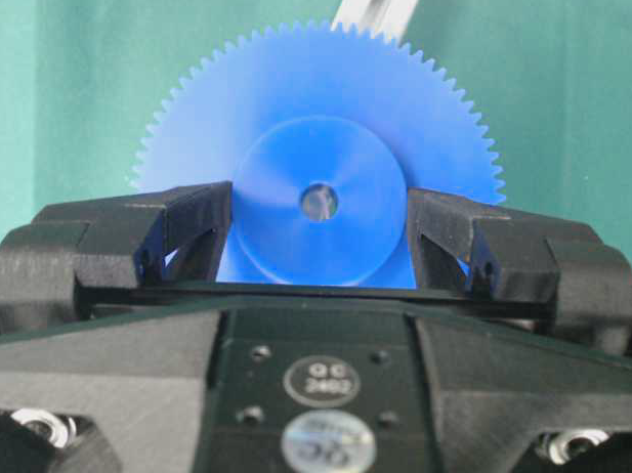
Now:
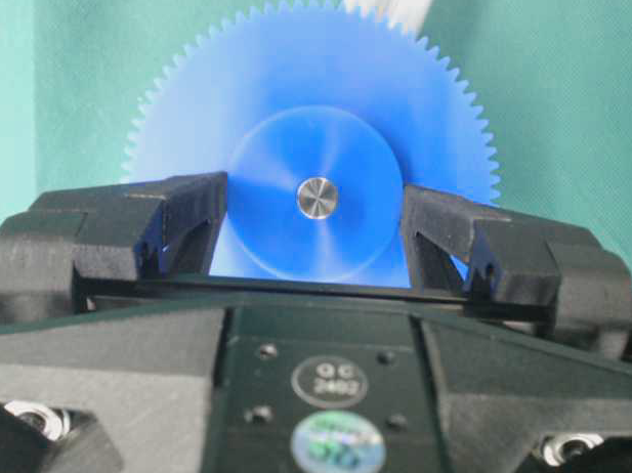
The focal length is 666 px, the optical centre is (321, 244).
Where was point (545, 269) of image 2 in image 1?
moved
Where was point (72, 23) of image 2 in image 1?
[70, 108]
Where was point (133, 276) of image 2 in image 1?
moved
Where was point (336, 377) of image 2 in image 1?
moved
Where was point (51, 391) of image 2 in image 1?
moved
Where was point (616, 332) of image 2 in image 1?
moved
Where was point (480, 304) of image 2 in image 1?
on the gripper
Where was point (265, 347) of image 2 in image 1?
moved
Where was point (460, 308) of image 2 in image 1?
on the gripper
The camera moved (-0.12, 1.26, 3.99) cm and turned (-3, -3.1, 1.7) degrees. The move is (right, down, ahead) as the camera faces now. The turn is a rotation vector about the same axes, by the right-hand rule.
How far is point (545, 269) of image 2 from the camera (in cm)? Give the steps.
Same point in image 1: it moved, so can't triangulate
Depth ≈ 11.8 cm
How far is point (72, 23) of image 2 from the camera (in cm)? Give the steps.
Same point in image 1: (70, 108)
Lens distortion: small
Corrected for the turn = (70, 108) rotated by (3, 3.1, -1.7) degrees = (103, 81)
Shift in y = 81 - 23 = 58 px
Pixels from centre = 81 - 244 = -163 px
Depth = (focal length · move down - pixels from centre · move ahead) / shift = (666 · 1.26 - (-163) · 3.99) / 58 = (839.16 - (-650.37)) / 58 = 1489.53 / 58 = 25.7 cm
